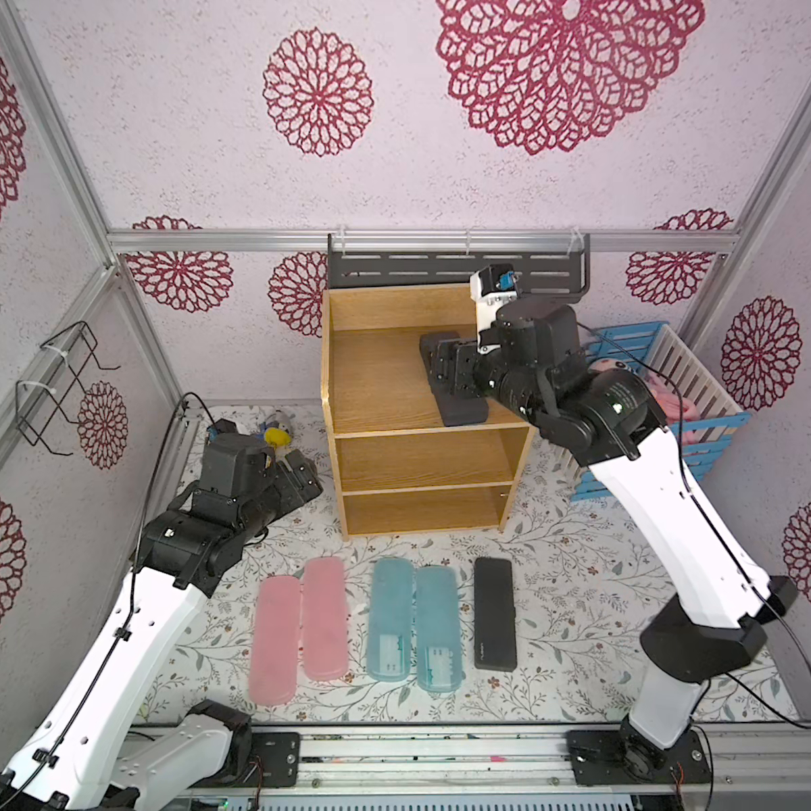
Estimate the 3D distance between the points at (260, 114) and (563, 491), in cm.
89.2
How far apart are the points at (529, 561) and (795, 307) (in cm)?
63.4
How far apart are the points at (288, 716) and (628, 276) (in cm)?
104.7
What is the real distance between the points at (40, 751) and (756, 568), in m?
0.608
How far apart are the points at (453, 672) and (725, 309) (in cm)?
90.1
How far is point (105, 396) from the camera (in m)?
0.979
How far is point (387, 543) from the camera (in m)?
0.996
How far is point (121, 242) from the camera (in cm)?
94.8
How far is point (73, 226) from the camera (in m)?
0.889
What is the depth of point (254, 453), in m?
0.531
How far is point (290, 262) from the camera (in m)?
1.003
